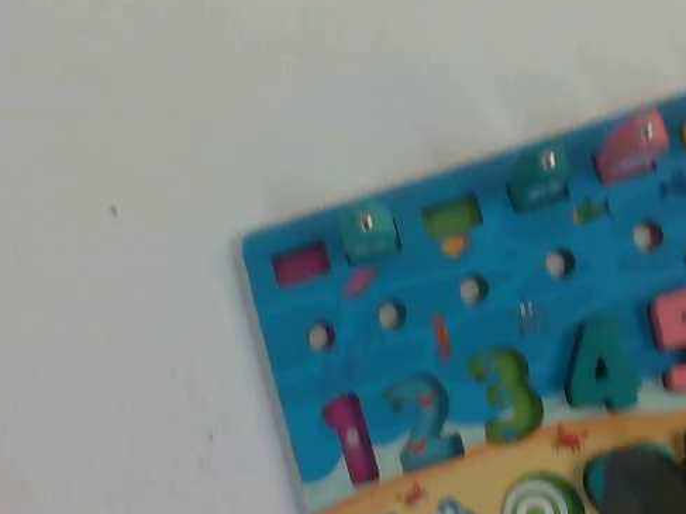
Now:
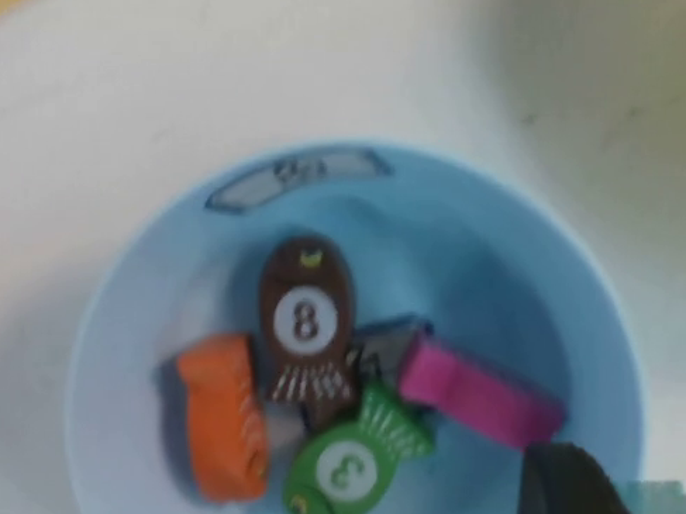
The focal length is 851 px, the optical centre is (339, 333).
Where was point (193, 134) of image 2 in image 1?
out of view
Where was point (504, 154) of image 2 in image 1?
out of view
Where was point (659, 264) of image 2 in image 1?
out of view
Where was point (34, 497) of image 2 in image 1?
out of view
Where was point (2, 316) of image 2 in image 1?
out of view
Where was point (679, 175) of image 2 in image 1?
out of view
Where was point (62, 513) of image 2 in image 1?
out of view
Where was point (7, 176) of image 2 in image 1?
out of view
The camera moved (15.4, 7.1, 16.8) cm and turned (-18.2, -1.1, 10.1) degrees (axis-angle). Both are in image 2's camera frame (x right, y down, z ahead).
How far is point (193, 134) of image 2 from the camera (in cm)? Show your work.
Match in image 1: out of view, so can't triangulate
Estimated depth ≈ 20.9 cm
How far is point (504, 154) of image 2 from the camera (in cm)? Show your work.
Match in image 1: out of view, so can't triangulate
Estimated depth ≈ 20.5 cm
